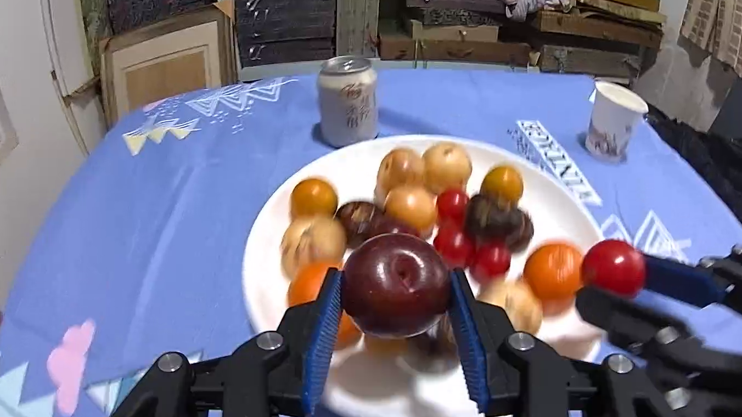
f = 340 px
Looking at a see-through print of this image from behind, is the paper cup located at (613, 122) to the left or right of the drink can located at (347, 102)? left
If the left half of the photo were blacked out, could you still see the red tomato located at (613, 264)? yes
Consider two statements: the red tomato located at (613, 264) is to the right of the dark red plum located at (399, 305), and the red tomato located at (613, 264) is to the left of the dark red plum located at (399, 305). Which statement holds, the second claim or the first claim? the first claim
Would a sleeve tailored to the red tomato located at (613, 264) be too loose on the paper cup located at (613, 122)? no
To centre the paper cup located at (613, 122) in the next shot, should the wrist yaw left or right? right
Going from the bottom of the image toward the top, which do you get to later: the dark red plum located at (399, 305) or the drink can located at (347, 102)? the drink can
